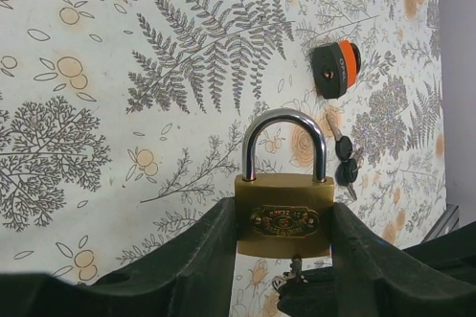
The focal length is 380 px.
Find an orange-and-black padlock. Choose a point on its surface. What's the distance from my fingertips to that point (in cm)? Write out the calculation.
Where the fingertips would meet: at (284, 209), depth ≈ 14.9 cm
Orange-and-black padlock: at (335, 69), depth ≈ 31.6 cm
Forward = object depth - fingertip depth = 31.6 - 14.9 = 16.7 cm
Right of the fingertips ≈ 4.2 cm
Down from the fingertips ≈ -9.8 cm
Straight-line distance = sqrt(forward^2 + right^2 + down^2) = sqrt(16.7^2 + 4.2^2 + (-9.8)^2) = 19.8 cm
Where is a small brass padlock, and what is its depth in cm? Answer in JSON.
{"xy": [285, 219], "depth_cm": 13.5}
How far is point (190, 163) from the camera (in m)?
0.24
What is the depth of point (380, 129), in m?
0.44
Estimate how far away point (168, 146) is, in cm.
22.4
